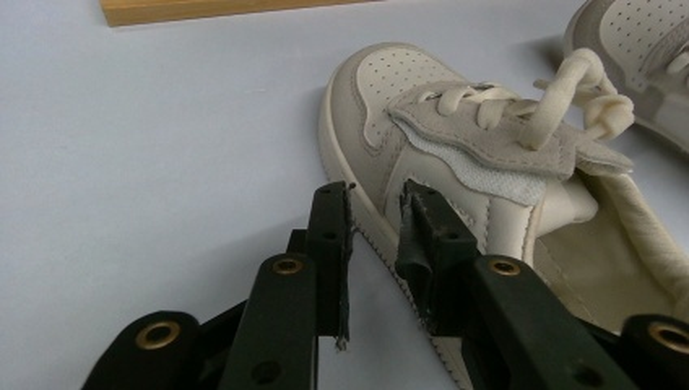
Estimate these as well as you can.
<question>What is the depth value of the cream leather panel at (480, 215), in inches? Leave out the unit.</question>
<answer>3.5</answer>
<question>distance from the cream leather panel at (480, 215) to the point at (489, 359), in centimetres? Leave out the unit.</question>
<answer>3.6</answer>
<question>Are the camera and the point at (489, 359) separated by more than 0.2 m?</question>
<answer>No</answer>
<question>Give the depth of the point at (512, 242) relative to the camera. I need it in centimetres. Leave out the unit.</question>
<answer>8.9</answer>
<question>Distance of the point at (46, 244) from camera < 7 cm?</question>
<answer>No</answer>
